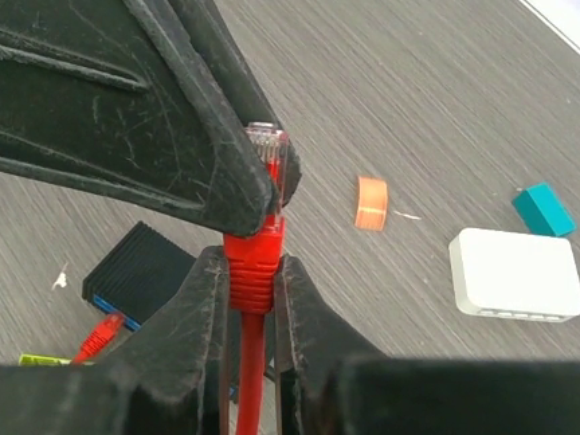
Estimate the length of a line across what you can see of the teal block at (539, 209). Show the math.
Physical span ≈ 4.9 cm
Endpoints: (526, 188), (557, 235)
Span in pixels = √((557 − 526)² + (235 − 188)²) = 56 px
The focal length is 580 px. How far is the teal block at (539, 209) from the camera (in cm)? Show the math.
Distance from the camera = focal length × physical span / span in pixels = 580 × 4.9 / 56 = 50.8 cm
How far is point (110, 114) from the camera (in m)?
0.116
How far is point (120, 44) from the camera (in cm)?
11.2
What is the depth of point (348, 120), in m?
0.556
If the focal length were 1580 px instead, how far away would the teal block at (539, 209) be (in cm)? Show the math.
Distance from the camera = focal length × physical span / span in pixels = 1580 × 4.9 / 56 = 138.3 cm
